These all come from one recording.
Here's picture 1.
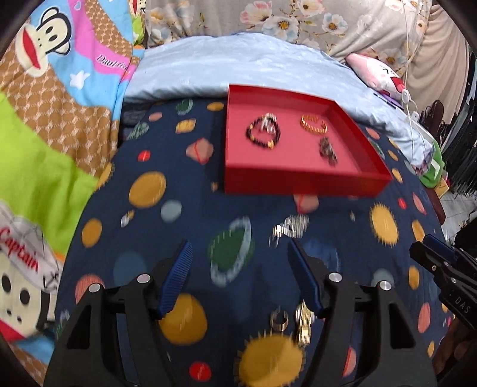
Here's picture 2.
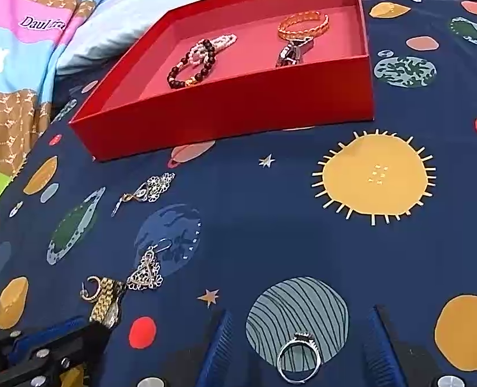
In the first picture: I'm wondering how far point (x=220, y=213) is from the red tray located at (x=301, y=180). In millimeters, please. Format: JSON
{"value_mm": 98}
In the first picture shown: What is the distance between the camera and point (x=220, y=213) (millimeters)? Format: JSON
{"value_mm": 202}
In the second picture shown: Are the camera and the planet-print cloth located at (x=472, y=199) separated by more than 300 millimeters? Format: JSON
{"value": false}
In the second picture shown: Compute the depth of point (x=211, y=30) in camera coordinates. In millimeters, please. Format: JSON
{"value_mm": 436}
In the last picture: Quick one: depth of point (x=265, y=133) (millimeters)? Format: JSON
{"value_mm": 252}
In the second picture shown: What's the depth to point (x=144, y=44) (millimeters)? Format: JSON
{"value_mm": 382}
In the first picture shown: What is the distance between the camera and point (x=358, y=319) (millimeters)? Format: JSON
{"value_mm": 133}
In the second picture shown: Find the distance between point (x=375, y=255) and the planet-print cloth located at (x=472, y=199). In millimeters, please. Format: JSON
{"value_mm": 64}
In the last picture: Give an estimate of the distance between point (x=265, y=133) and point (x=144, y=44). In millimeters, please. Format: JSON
{"value_mm": 227}
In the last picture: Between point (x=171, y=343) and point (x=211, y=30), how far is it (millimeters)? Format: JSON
{"value_mm": 390}
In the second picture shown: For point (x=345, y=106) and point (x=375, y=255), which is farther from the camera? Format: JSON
{"value": "point (x=345, y=106)"}
